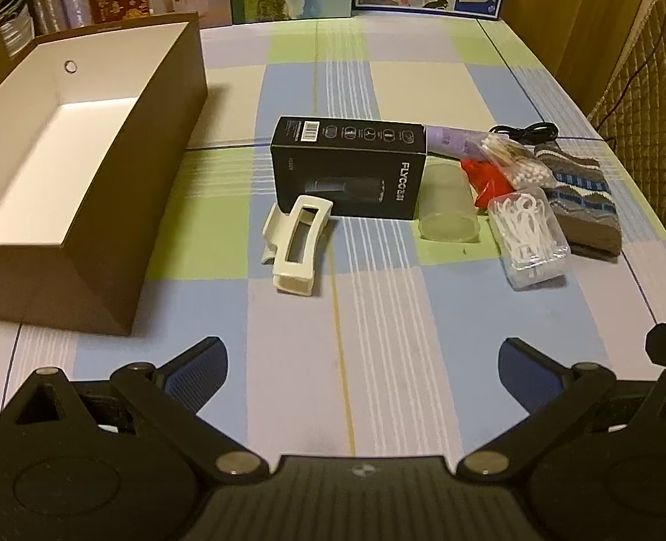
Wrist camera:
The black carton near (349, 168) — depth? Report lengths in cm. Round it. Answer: 34 cm
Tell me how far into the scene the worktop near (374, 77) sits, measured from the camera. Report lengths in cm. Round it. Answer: 52 cm
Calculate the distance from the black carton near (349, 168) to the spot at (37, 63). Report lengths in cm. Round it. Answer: 45 cm
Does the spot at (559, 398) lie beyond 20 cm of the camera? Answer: no
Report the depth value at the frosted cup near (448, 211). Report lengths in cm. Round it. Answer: 37 cm
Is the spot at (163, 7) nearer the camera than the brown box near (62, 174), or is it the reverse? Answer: the brown box near (62, 174)
